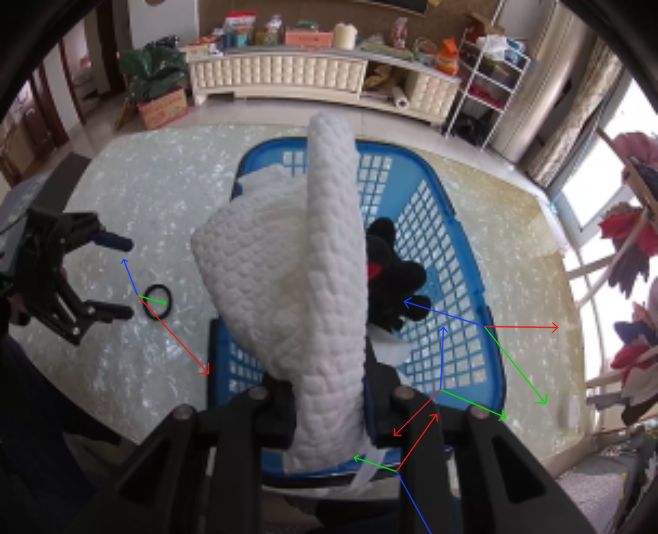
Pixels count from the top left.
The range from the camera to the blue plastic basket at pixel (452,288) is 18.0 centimetres.
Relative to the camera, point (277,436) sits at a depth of 6.2 centimetres.
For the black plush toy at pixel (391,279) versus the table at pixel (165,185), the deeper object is the table.
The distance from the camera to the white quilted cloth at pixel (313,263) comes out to 6.9 centimetres.
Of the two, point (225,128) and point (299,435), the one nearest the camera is point (299,435).
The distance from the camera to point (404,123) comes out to 131.4 centimetres.
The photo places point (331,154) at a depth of 7.2 centimetres.
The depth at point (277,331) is 8.1 centimetres.
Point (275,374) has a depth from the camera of 8.2 centimetres.
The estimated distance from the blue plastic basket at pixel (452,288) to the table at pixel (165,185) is 43.9 centimetres.
